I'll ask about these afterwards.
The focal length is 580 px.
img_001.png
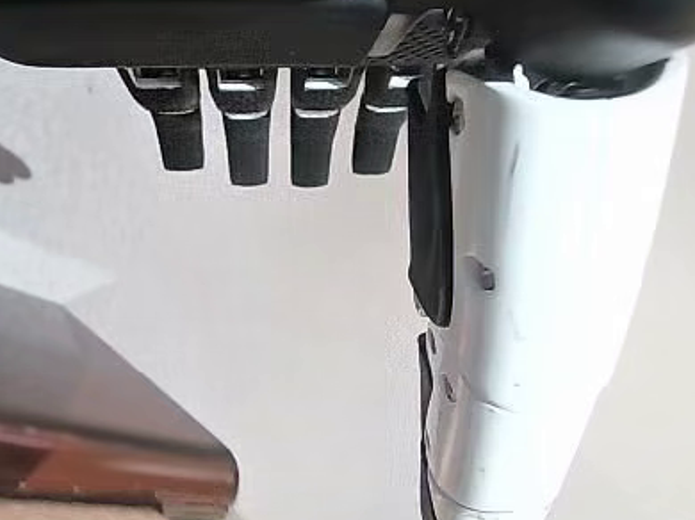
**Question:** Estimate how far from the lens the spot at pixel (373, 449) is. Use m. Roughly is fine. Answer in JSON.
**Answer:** {"answer_m": 1.00}

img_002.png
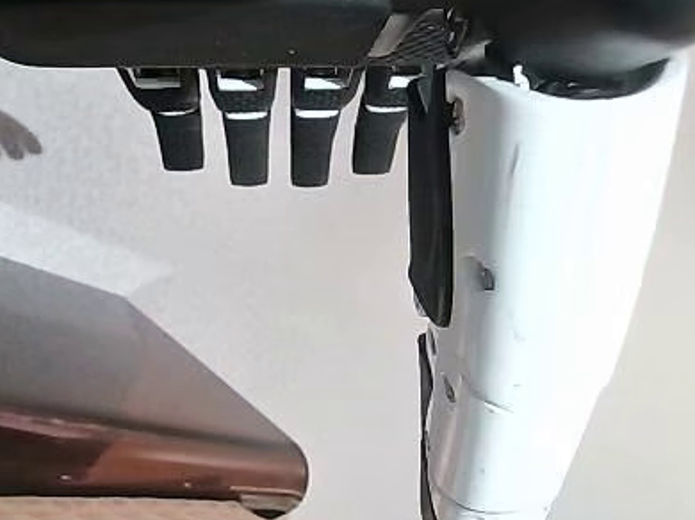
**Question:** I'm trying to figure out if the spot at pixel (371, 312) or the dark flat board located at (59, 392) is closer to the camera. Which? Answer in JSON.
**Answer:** {"answer": "dark flat board located at (59, 392)"}

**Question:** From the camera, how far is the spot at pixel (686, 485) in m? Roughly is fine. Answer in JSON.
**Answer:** {"answer_m": 1.13}

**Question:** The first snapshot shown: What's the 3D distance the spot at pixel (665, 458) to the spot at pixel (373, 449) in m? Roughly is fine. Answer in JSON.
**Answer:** {"answer_m": 0.53}

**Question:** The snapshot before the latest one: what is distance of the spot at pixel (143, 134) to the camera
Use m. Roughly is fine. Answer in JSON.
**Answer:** {"answer_m": 0.61}

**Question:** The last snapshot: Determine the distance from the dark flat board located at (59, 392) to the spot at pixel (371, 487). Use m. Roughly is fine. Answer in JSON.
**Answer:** {"answer_m": 0.79}

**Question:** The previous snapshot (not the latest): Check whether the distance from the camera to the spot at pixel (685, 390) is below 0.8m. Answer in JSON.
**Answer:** {"answer": false}

